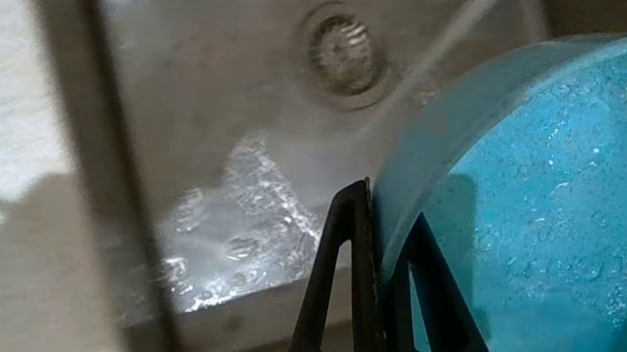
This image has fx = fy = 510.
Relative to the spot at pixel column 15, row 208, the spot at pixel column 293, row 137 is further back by 26.4 centimetres.
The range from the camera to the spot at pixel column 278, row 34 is 52.7 centimetres.
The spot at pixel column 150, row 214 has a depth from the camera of 46.8 centimetres.
